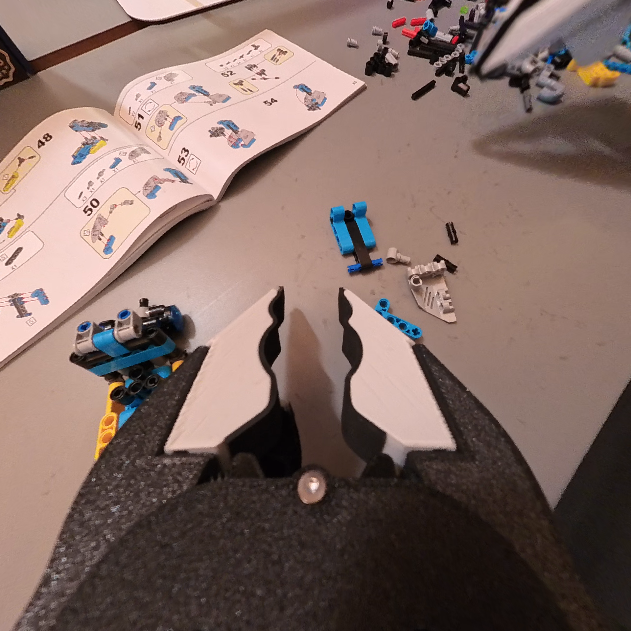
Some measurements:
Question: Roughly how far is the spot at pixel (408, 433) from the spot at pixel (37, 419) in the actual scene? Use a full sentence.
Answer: The spot at pixel (408, 433) and the spot at pixel (37, 419) are 7.6 in apart.

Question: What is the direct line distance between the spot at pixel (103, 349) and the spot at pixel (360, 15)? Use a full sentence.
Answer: Going straight from the spot at pixel (103, 349) to the spot at pixel (360, 15) covers 15.8 in.

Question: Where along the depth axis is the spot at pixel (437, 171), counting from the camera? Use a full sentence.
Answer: Relative to the camera, the spot at pixel (437, 171) sits at a depth of 8.4 in.

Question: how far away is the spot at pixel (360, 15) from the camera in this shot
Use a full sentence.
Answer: From where the picture was taken, the spot at pixel (360, 15) is about 11.2 in away.

